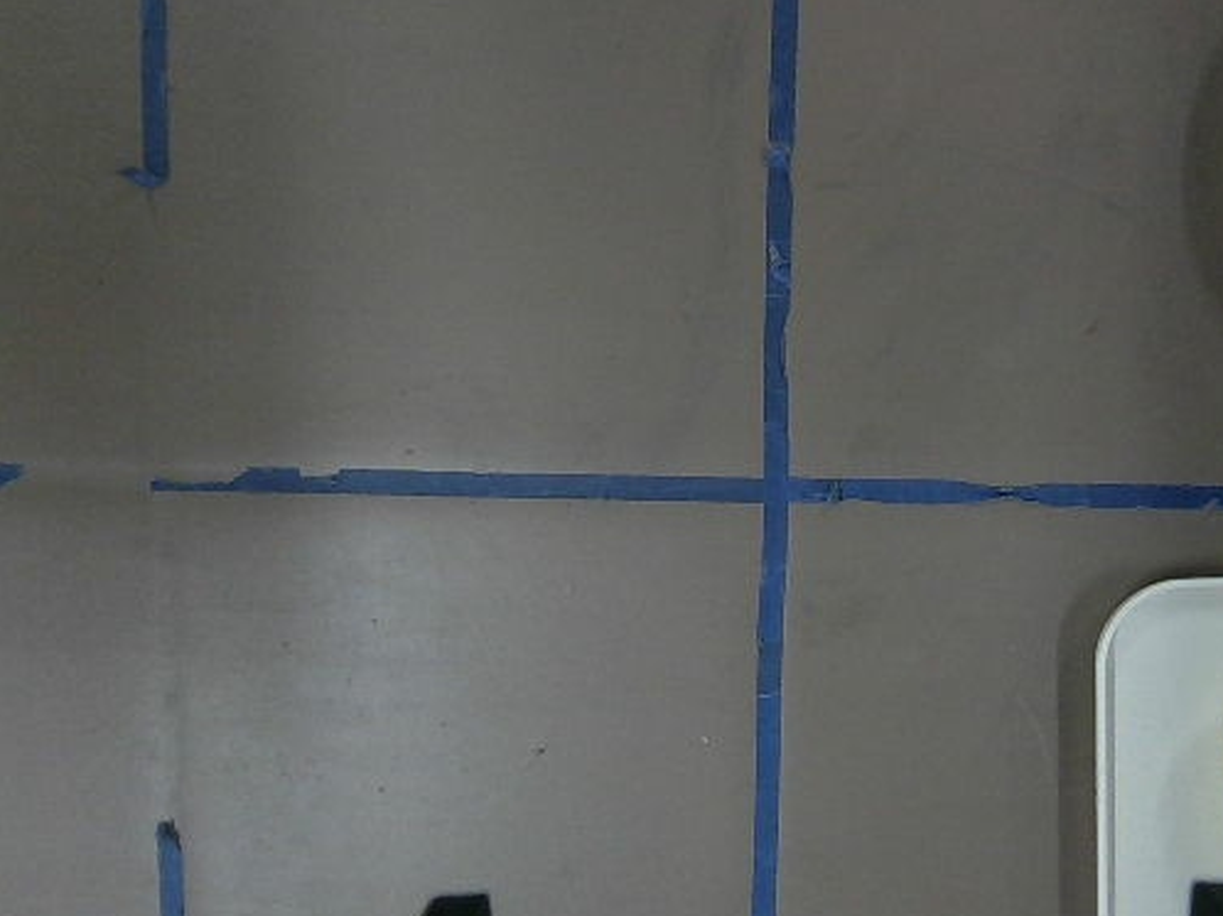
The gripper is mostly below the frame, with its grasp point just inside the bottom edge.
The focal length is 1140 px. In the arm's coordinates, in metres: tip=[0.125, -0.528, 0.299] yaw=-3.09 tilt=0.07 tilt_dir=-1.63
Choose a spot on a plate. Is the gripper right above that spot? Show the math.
Plate: pixel (1194, 647)
Spot straight below the gripper: (776, 612)
Error right in the image ~ 0.169 m
Error up in the image ~ -0.018 m
Image right, in the arm's axes = (cos(yaw), sin(yaw)) = (cos(-3.09), sin(-3.09)) = (-0.999, -0.052)
Image up, in the arm's axes = (-sin(yaw), cos(yaw)) = (0.052, -0.999)
Move = error right * image right + error up * image up = 0.169 * (-0.999, -0.052) + (-0.018) * (0.052, -0.999) = (-0.170, 0.009) m
Target = tip + move = (0.125, -0.528) + (-0.170, 0.009) = (-0.045, -0.519) m
Length of the move = sqrt((-0.170)**2 + 0.009**2) = 0.170 m
Lined up (within 0.02 m)? 0.170 >= 0.02, so no
